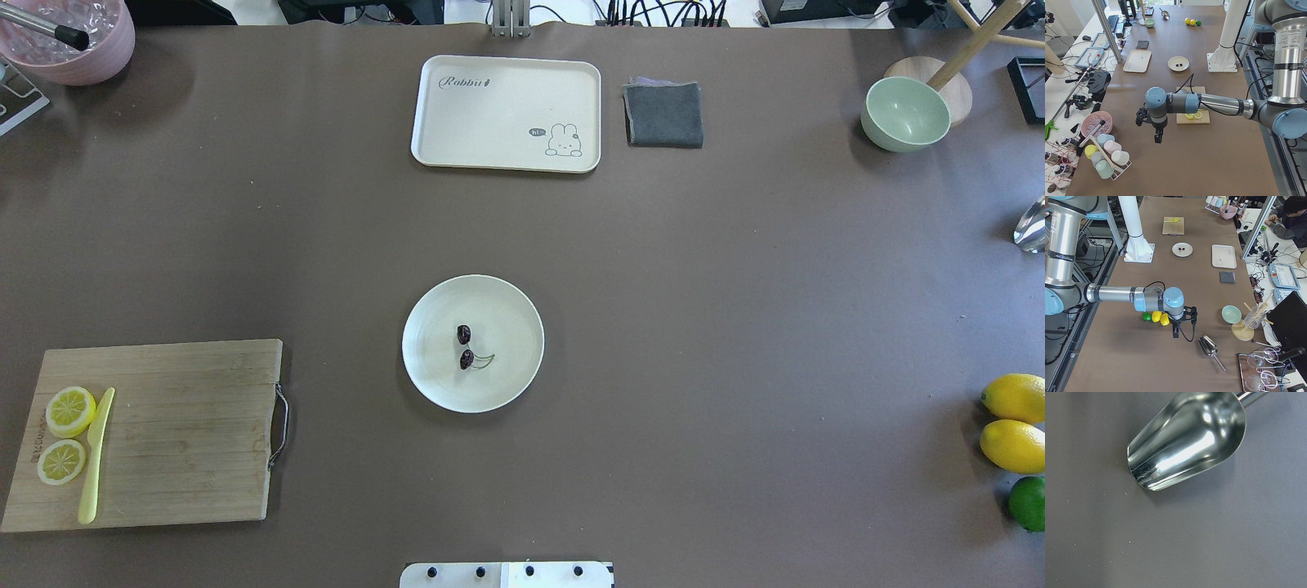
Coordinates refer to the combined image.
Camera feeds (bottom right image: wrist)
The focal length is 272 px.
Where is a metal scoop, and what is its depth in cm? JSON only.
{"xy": [1189, 439], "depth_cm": 33.0}
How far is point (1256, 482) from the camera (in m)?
0.355
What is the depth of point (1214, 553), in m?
0.351
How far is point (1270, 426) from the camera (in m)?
0.358
